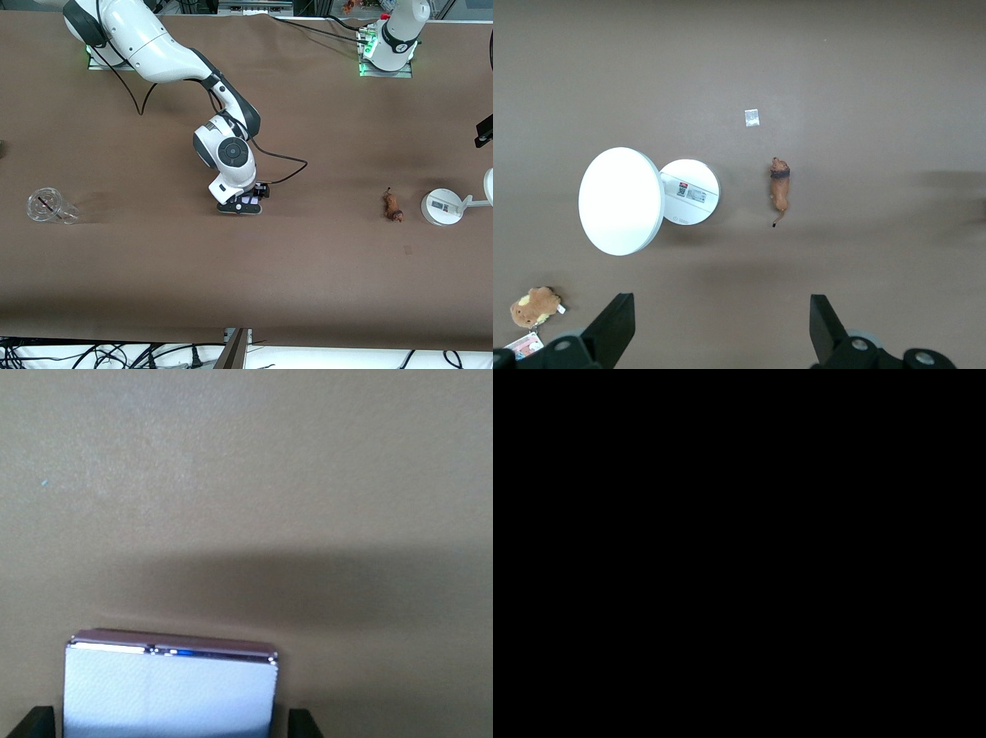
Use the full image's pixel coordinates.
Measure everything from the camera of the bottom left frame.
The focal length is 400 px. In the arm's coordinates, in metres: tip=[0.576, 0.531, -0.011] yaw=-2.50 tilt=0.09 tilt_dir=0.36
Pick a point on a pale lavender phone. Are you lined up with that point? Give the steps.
Pale lavender phone: at (169, 722)
Spot straight below the gripper: (175, 719)
Gap right in the picture: about 0.002 m
Gap up in the picture: about 0.011 m
Picture right, in the arm's axes = (cos(yaw), sin(yaw)) = (cos(-2.50), sin(-2.50)) = (-0.801, -0.598)
Picture up, in the arm's axes = (-sin(yaw), cos(yaw)) = (0.598, -0.801)
Move = gap right * picture right + gap up * picture up = 0.002 * (-0.801, -0.598) + 0.011 * (0.598, -0.801) = (0.005, -0.010) m
New position = tip + move = (0.576, 0.531) + (0.005, -0.010) = (0.581, 0.521) m
Length of the move = sqrt(0.005^2 + (-0.010)^2) = 0.011 m
Lined up (within 0.02 m)? 0.011 < 0.02, so yes
